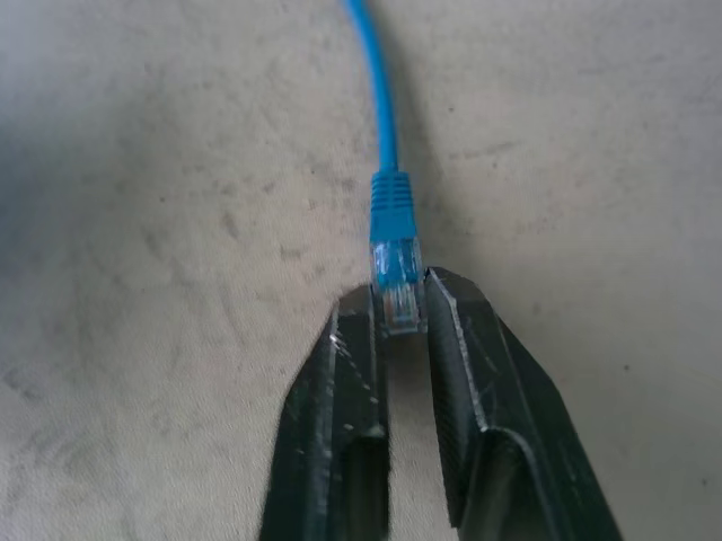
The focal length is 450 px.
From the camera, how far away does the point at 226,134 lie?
11.9 cm

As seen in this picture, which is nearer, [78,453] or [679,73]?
[78,453]

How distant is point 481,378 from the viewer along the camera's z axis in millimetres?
65

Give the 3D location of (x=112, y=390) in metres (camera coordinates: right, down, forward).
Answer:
(-0.052, 0.025, 0.093)

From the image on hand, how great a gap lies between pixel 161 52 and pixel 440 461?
0.132 metres

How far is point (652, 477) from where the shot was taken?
3.37 inches

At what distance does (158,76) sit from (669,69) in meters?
0.147

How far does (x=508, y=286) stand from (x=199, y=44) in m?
0.112

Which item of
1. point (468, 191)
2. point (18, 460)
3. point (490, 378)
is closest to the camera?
point (490, 378)

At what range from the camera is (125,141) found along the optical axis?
0.118 m

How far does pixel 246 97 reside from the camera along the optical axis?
124 millimetres

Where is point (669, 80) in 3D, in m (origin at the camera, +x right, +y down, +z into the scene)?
(0.088, -0.055, 0.125)

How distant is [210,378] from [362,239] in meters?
0.046

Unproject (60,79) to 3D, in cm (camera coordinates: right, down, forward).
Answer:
(-8.5, -5.5, 12.5)

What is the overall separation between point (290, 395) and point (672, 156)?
0.115 meters

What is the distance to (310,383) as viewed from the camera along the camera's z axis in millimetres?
71

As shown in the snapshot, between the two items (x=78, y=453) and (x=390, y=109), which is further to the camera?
(x=390, y=109)

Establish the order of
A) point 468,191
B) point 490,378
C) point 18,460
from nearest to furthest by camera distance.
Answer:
point 490,378
point 18,460
point 468,191

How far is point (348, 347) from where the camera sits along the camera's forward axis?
75mm

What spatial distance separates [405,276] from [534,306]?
0.029 meters

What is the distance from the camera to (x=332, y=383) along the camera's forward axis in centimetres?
6.8

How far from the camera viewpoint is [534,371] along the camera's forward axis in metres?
0.067

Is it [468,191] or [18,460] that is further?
[468,191]
